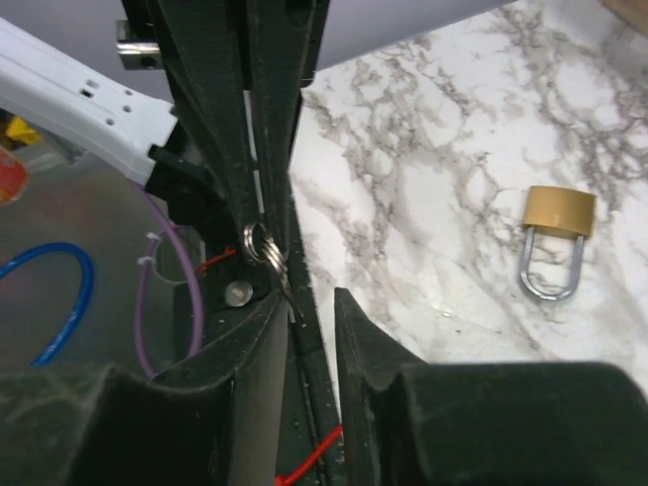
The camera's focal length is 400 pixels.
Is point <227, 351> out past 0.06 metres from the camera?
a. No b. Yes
b
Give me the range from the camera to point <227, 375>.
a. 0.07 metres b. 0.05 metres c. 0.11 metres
a
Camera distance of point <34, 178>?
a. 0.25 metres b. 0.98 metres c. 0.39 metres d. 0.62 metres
d
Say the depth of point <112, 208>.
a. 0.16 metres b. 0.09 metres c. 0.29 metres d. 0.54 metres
d
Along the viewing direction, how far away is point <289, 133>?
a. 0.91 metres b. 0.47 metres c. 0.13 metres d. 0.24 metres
c
